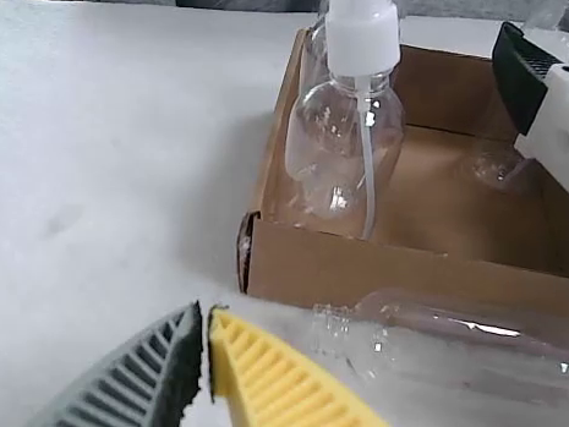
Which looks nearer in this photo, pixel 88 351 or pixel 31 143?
pixel 88 351

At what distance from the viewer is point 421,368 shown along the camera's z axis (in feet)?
0.84

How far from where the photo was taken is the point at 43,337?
25.4 centimetres

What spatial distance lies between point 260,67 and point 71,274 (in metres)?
0.23

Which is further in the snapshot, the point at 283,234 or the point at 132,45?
the point at 132,45

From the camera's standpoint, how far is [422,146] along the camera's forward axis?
1.315 feet

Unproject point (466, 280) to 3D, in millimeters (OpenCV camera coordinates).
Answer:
(80, 30, 252)

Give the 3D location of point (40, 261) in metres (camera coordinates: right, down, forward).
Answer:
(-0.129, 0.025, 0.285)

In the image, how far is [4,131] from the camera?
14.13 inches

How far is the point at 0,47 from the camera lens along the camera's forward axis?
16.87 inches

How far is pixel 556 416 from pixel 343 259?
0.359 feet

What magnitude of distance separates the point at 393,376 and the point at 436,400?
0.065ft

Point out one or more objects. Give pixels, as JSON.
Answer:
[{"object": "uncapped bottle", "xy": [461, 349]}]

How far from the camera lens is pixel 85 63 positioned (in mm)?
419

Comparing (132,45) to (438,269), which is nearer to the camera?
(438,269)

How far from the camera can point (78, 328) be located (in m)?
0.26

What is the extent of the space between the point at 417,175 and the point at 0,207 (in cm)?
26.3

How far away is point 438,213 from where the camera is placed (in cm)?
35.3
